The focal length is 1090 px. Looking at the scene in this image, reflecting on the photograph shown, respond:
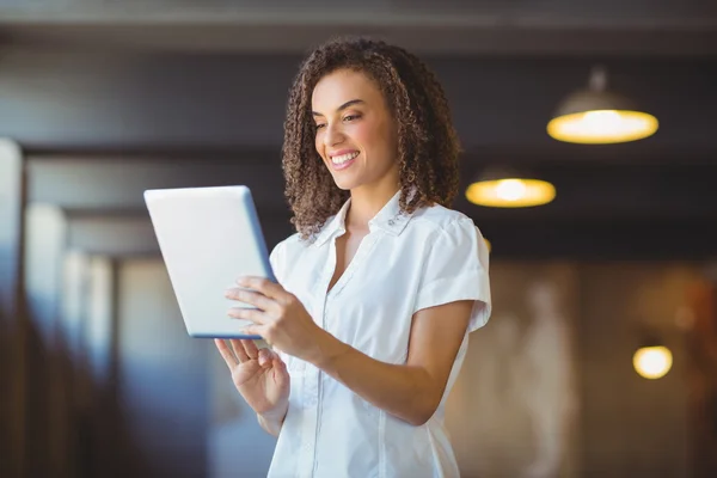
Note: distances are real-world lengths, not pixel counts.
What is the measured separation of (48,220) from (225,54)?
4876mm

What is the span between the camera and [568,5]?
589cm

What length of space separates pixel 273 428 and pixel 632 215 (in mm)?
10206

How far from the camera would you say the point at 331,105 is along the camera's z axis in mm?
1843

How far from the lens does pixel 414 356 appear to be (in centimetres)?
171

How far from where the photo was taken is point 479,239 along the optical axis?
1793 millimetres

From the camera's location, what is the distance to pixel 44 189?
33.4 feet

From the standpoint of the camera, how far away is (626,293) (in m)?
13.7

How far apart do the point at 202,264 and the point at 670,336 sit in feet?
41.6

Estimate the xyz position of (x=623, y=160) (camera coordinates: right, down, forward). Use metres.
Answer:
(1.97, -0.58, 8.09)

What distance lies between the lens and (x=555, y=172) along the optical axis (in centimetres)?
1052

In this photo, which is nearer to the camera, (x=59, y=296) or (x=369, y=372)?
(x=369, y=372)

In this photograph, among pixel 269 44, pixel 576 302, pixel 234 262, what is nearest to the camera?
pixel 234 262

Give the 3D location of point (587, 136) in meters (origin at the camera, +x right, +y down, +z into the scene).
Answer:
(1.08, -0.48, 5.13)

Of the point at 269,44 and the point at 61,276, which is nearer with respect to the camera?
the point at 269,44

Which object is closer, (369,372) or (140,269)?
(369,372)

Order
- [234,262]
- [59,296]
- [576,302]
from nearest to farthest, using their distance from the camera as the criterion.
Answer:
[234,262] → [59,296] → [576,302]

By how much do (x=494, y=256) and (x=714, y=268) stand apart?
9.31 feet

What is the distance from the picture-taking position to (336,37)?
1951 mm

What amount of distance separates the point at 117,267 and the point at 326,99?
14071mm

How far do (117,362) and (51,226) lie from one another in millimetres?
4551

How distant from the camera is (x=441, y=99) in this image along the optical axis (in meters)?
1.91

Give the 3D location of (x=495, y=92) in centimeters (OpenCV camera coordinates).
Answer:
(88, -94, 694)
